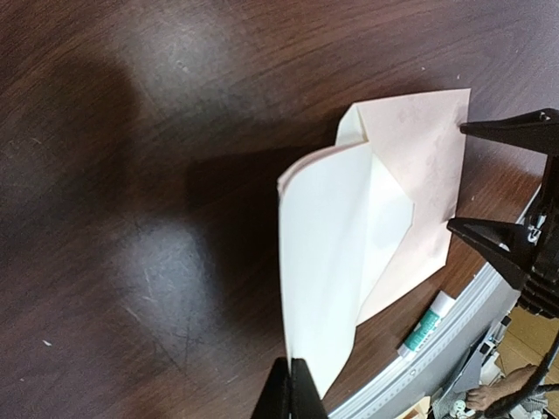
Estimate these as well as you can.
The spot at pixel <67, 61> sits 68 millimetres from the camera.
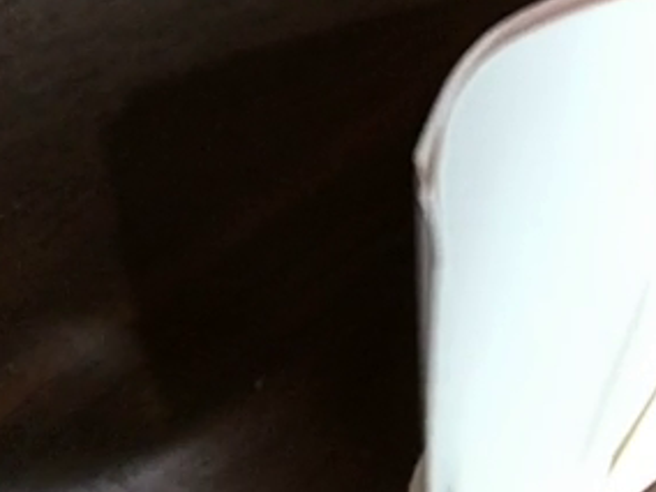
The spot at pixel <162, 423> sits 101 millimetres from the camera.
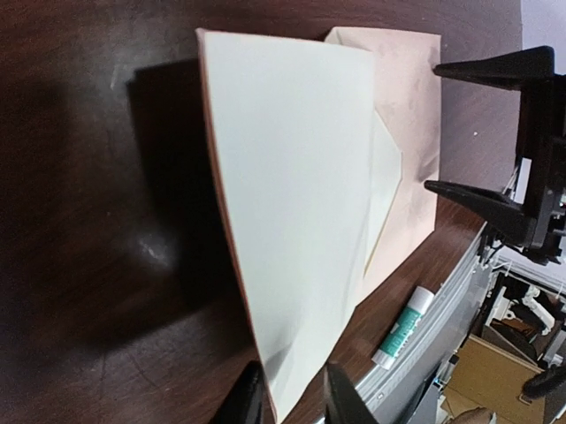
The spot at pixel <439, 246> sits 275 millimetres from the camera.
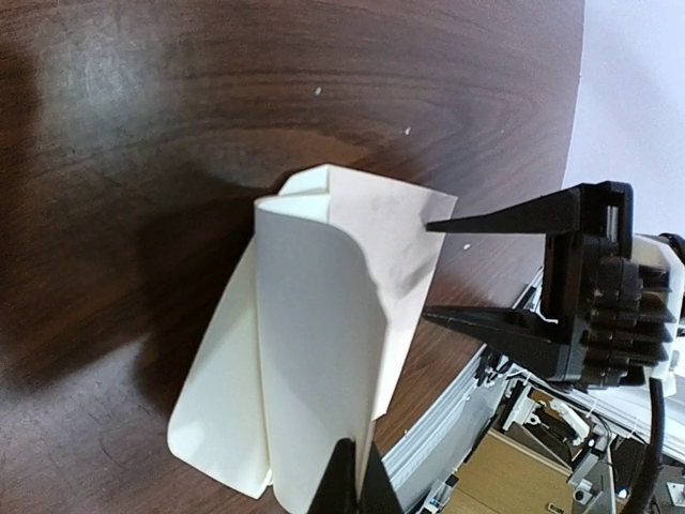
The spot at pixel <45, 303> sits 66 millimetres from the camera.
